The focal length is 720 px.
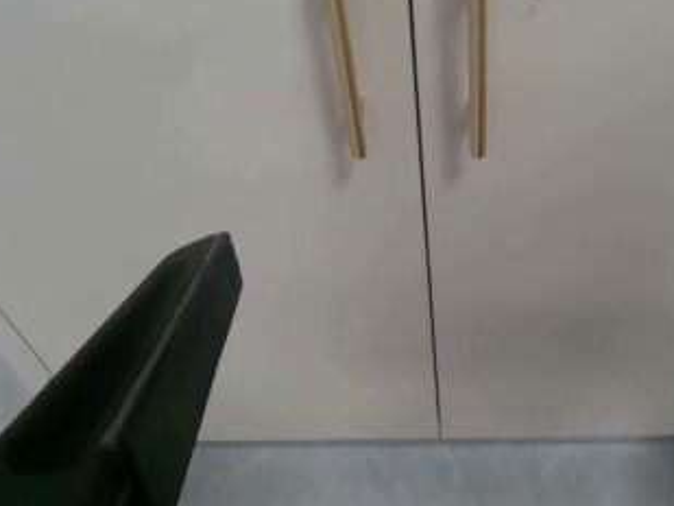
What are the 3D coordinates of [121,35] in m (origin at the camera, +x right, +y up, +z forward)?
(-0.124, 0.127, 0.450)

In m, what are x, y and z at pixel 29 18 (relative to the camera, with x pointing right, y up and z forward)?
(-0.175, 0.135, 0.450)

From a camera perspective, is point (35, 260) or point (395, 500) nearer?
point (35, 260)

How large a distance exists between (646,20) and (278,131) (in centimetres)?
24.2

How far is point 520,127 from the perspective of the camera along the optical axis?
463mm

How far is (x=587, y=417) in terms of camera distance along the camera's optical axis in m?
0.732

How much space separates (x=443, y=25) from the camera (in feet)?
1.366

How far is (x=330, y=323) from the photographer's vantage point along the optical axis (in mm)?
641

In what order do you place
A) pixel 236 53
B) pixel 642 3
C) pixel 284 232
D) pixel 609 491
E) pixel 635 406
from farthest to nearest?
pixel 609 491 → pixel 635 406 → pixel 284 232 → pixel 236 53 → pixel 642 3

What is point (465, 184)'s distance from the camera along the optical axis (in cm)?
50.5

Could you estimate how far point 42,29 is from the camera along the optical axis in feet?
1.488

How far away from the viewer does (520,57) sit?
42.6 cm

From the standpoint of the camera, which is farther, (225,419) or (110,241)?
(225,419)

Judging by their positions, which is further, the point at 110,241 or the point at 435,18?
the point at 110,241

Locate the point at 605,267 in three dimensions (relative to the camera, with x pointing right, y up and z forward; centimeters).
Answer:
(21.7, -1.1, 55.4)

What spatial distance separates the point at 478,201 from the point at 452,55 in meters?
0.122

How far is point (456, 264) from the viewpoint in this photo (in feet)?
1.869

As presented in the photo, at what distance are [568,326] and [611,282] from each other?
0.068 meters

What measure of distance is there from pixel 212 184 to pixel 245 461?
504 mm

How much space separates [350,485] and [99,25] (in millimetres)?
625

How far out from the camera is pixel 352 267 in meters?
0.581

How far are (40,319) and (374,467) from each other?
432 mm

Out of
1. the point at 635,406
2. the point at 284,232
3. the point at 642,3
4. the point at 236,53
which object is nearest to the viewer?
the point at 642,3
